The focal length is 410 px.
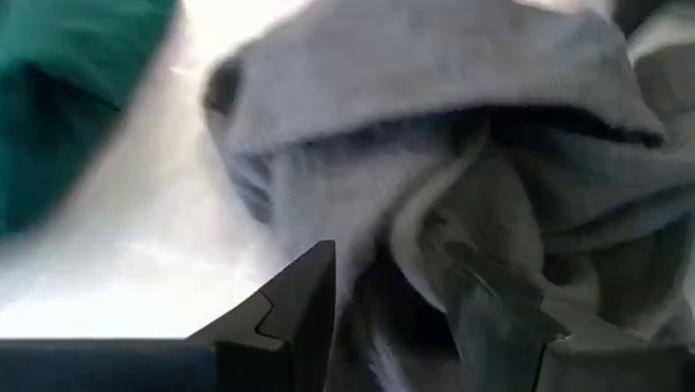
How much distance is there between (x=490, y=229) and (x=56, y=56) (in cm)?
18.6

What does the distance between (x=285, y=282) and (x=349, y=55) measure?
3.82 inches

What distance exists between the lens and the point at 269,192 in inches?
6.63

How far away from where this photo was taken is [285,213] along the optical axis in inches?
5.63

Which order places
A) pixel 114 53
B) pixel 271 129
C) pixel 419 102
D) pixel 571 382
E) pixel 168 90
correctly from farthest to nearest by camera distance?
pixel 168 90, pixel 114 53, pixel 271 129, pixel 419 102, pixel 571 382

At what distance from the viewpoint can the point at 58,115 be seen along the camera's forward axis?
0.178 m

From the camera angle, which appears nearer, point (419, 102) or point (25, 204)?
point (419, 102)

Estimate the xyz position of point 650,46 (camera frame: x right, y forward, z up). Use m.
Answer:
(0.211, 0.272, 0.103)

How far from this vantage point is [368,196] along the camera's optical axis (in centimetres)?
13.0

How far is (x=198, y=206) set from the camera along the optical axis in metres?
0.198

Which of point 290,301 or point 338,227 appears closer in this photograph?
point 290,301

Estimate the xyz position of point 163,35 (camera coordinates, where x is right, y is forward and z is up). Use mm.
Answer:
(-117, 256, 101)

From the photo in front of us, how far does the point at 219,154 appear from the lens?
212 millimetres

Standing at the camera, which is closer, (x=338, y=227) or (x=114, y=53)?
(x=338, y=227)

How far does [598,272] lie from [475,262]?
0.286ft

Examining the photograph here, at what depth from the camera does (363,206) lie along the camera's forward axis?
13.0cm

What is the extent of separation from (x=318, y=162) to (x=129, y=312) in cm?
10.5

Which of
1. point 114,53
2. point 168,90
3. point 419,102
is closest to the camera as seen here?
point 419,102

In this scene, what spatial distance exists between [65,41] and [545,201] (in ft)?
0.690

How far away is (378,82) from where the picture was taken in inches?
5.42

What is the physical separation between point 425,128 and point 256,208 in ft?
0.298

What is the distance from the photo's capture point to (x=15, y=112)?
0.527 feet

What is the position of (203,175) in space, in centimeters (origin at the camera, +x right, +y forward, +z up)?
(-7.3, 20.7, 1.0)
